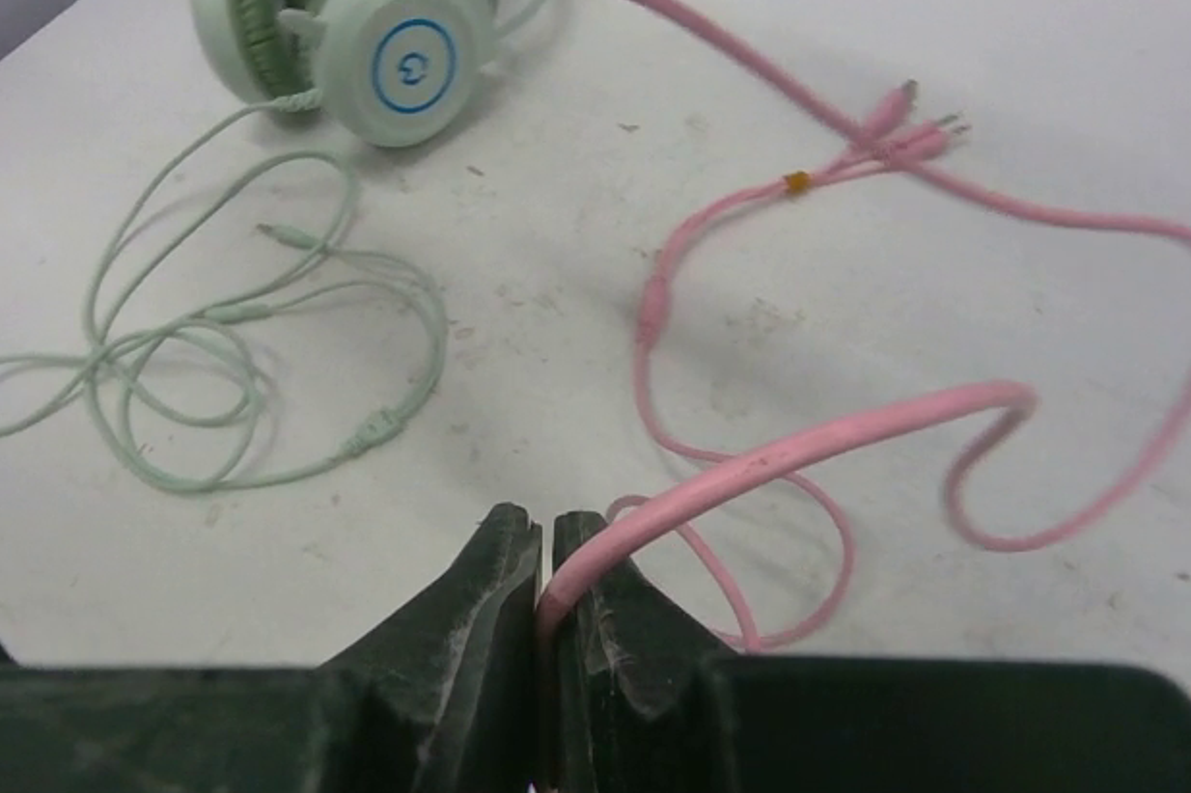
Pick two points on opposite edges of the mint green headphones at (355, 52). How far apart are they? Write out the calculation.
True size ≈ 16.4 cm
Endpoints: (205, 52), (495, 52)
Apparent size = 495 − 205 = 290 px
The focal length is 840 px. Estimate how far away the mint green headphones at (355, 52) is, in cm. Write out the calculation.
Depth = focal length × true size / apparent size = 840 × 16.4 / 290 = 47.5 cm
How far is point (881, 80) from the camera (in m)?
0.473
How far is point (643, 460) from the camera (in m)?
0.390
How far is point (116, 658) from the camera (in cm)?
38.5
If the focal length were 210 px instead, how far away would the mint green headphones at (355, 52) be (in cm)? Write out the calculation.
Depth = focal length × true size / apparent size = 210 × 16.4 / 290 = 11.9 cm
